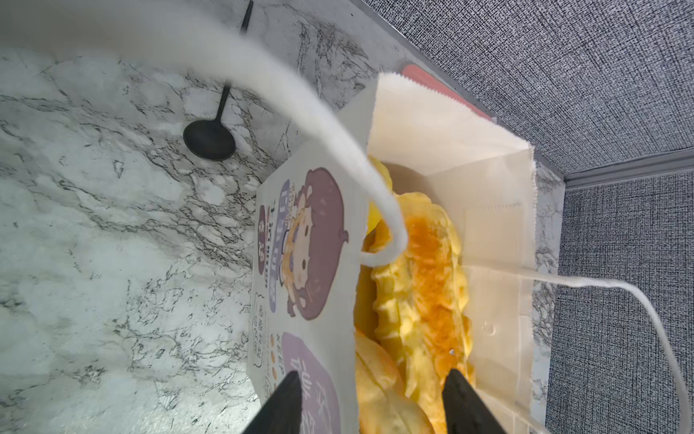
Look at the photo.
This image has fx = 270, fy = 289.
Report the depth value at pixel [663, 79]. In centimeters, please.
44.1
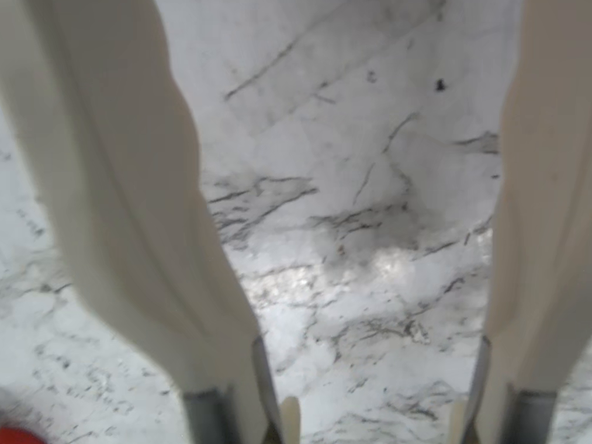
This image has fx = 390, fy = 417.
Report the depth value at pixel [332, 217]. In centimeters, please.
11.4
